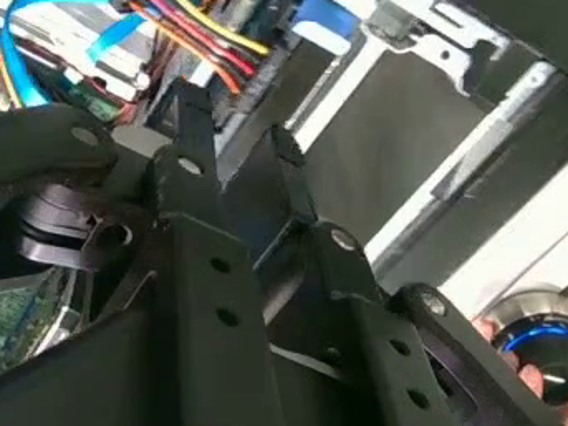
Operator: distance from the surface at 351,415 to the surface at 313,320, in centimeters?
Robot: 2.2
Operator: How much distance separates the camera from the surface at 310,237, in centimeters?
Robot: 12.3
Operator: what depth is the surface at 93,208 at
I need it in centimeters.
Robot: 10.2
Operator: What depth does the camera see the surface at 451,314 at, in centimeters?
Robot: 12.4
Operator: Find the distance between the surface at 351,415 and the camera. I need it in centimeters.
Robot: 9.0
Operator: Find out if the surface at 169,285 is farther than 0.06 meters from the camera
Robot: Yes
